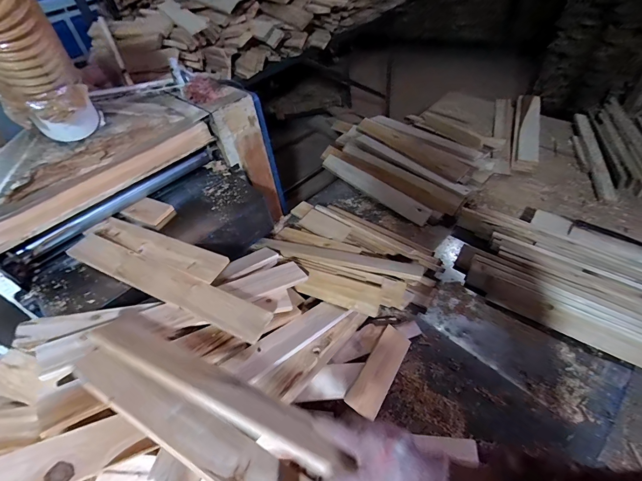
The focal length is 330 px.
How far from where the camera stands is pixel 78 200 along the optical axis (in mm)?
735

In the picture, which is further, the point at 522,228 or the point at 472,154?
the point at 472,154

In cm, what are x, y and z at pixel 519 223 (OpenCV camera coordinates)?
(56.2, -4.7, 92.0)

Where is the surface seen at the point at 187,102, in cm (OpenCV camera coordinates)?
(-36.0, -37.1, 87.5)

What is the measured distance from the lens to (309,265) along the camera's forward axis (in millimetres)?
834

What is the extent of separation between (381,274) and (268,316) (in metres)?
0.30

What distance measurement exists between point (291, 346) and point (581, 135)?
1237mm

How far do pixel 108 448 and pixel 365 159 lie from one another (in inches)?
43.00

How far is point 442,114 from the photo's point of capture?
1.41 m

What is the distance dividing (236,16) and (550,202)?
135.5 centimetres

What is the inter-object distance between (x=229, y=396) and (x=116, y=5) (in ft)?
8.64

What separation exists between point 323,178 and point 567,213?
133.0cm

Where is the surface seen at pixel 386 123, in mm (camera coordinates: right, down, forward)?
(264, -473, 1312)

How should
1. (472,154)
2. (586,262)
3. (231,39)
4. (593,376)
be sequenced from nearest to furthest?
1. (593,376)
2. (586,262)
3. (472,154)
4. (231,39)

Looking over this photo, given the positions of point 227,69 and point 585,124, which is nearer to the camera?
point 585,124

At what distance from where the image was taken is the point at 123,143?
747 mm

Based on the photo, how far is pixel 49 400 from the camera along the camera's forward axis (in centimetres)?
47.4

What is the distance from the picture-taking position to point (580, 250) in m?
0.84

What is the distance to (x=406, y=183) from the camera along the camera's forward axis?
1.14m

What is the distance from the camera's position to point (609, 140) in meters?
1.08

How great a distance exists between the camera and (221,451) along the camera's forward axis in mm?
434

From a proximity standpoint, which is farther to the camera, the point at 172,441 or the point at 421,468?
the point at 172,441

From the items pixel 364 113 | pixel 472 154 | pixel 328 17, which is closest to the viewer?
pixel 472 154
